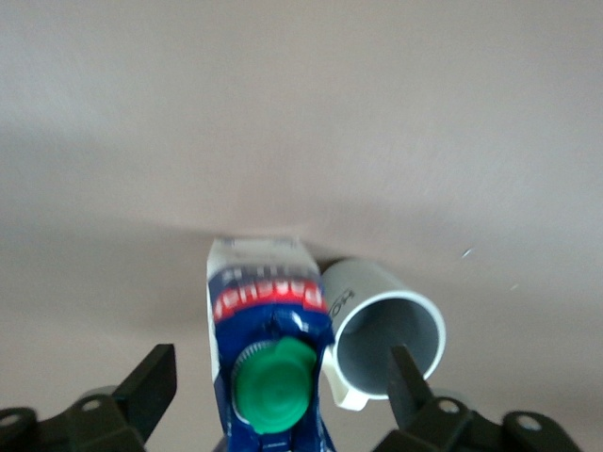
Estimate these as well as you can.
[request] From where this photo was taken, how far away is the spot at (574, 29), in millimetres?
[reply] 333
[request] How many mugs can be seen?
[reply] There is one mug.
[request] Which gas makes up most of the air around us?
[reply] Nitrogen
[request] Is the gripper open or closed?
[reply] It is open
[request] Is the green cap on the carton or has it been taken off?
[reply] The green cap is on the carton.
